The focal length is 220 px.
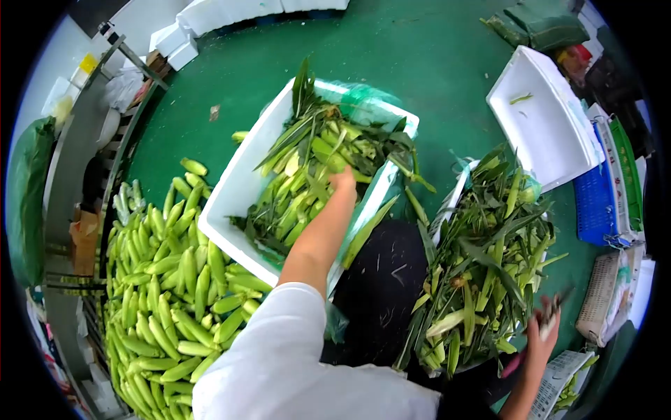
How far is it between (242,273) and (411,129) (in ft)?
2.54

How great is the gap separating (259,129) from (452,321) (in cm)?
77.6

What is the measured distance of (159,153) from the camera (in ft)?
3.63

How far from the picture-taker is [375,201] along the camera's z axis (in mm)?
518

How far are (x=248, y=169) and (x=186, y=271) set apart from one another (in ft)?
1.79

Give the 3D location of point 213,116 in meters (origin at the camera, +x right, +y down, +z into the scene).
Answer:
(-0.704, -0.535, 1.049)

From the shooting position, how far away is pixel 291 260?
351 millimetres

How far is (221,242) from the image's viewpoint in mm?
539

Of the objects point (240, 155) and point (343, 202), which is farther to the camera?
point (240, 155)

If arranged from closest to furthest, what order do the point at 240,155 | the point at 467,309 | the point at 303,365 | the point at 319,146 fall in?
the point at 303,365
the point at 467,309
the point at 240,155
the point at 319,146

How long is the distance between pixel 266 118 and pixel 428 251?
60.2 cm

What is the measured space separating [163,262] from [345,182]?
889mm

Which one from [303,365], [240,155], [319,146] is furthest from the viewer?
[319,146]

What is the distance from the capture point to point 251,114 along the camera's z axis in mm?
1017

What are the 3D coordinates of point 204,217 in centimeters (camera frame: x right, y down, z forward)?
(-38.7, 3.2, 56.9)

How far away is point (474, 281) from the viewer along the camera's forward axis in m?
0.45

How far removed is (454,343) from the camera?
1.373 ft

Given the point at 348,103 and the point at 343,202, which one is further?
the point at 348,103

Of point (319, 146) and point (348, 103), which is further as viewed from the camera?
point (319, 146)

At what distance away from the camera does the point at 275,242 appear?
783 mm

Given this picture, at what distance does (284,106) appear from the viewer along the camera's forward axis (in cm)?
66.1

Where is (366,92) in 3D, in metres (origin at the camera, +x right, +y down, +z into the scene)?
(0.102, -0.340, 0.569)

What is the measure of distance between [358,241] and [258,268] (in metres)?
0.26
